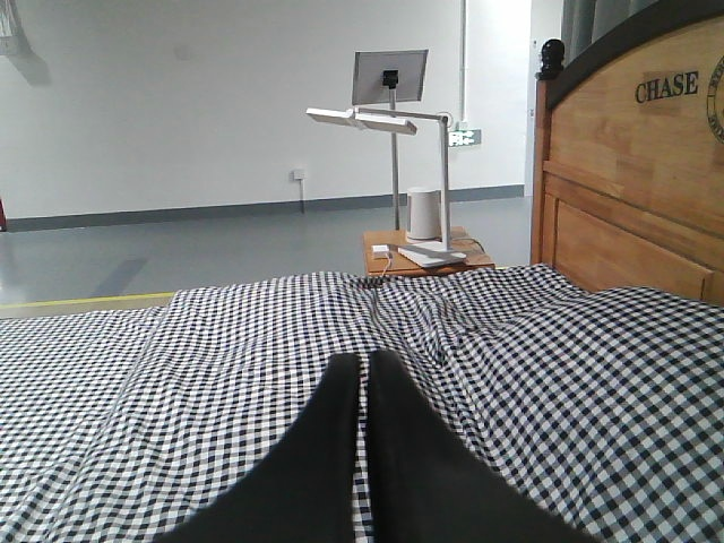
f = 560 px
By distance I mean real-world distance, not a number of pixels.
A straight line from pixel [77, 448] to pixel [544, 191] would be 126.9 centimetres long.
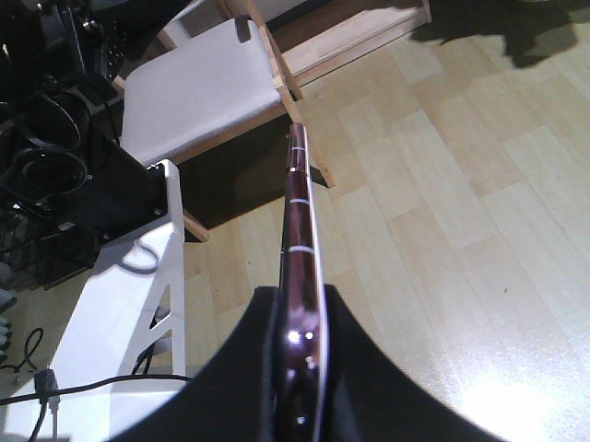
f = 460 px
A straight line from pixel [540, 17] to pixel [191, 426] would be 173.4 centimetres long.
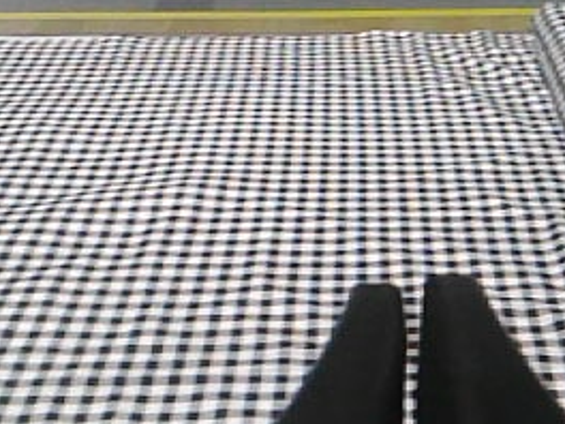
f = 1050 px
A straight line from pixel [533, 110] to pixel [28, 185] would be 56.4 centimetres long.
